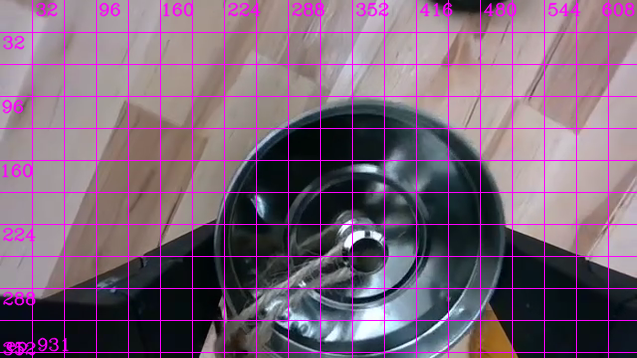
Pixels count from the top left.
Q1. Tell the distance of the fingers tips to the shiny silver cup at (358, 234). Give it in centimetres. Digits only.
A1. 2.9

